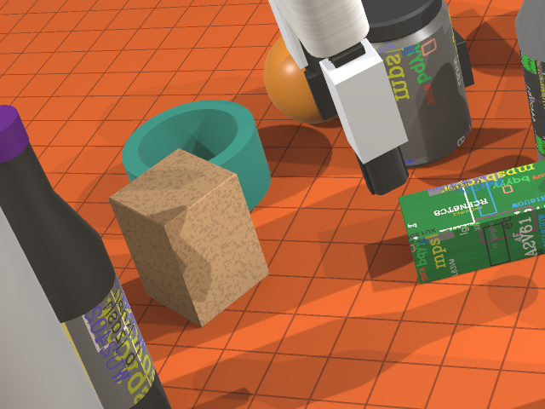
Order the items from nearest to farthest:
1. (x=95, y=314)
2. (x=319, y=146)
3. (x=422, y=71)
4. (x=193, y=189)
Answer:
(x=95, y=314)
(x=193, y=189)
(x=422, y=71)
(x=319, y=146)

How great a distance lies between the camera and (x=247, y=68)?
1175mm

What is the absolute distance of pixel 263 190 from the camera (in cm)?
101.8

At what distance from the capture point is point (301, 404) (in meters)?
0.838

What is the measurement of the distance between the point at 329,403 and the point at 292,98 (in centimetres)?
28.8

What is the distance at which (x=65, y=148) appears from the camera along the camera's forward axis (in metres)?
1.146

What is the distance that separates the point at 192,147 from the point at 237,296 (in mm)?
175

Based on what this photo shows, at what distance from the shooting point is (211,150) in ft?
3.504

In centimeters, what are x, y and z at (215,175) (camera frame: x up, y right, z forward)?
(1.9, -3.7, 90.1)

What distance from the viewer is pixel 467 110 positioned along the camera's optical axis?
100.2cm

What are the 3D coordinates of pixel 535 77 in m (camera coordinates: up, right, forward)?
(0.082, 0.170, 0.906)

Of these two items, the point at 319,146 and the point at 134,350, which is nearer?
the point at 134,350

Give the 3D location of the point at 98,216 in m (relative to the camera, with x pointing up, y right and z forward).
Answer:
(-0.009, -0.131, 1.054)

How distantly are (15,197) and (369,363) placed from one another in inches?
9.69

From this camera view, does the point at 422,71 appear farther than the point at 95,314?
Yes

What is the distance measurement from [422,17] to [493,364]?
9.75 inches

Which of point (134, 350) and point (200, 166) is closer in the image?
point (134, 350)

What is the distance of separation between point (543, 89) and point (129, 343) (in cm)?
31.7

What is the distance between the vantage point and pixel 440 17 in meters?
0.952

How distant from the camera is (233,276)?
923 mm

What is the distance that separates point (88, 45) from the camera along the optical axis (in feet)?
4.208

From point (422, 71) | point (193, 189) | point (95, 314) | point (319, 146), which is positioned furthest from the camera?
point (319, 146)

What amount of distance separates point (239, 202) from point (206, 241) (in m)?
0.034
